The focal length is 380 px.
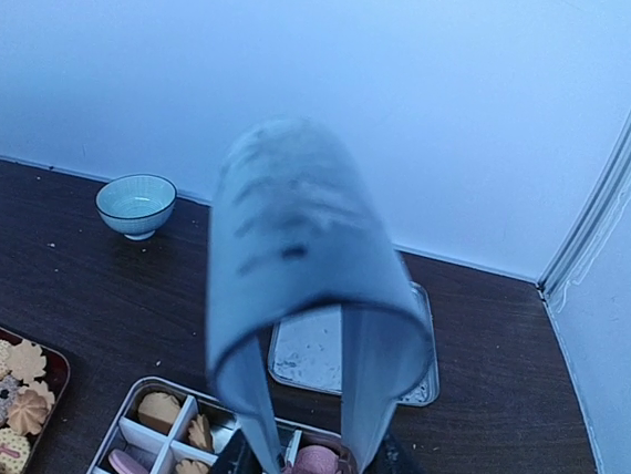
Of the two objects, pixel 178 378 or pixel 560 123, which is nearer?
pixel 178 378

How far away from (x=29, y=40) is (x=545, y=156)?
88.2 cm

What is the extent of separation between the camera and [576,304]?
21.08 inches

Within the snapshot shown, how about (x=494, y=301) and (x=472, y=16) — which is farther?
(x=494, y=301)

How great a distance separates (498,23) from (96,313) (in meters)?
0.608

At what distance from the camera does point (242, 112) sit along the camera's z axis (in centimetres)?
51.7

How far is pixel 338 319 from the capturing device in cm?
43.3

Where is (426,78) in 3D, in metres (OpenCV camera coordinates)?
(0.149, -0.212, 0.456)

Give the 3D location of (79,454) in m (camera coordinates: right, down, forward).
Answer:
(-0.204, 0.187, 0.241)

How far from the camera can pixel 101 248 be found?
1.469 feet

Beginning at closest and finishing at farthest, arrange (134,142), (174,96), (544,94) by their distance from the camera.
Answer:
(544,94), (174,96), (134,142)

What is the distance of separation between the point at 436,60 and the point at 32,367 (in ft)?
1.919

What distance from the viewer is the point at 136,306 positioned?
1.274 feet

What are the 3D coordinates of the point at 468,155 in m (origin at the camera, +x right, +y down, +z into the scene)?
(0.223, -0.118, 0.507)

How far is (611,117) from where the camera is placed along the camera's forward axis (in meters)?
0.431

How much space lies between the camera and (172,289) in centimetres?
42.2

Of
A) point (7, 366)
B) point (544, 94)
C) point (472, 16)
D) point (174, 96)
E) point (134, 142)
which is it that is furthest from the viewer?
point (134, 142)

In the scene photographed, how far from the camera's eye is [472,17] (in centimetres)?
40.1

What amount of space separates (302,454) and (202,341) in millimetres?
172

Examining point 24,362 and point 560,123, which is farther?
point 560,123

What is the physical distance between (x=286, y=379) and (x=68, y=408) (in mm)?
217

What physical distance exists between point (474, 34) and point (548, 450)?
51.6 centimetres

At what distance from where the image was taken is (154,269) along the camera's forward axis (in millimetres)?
441
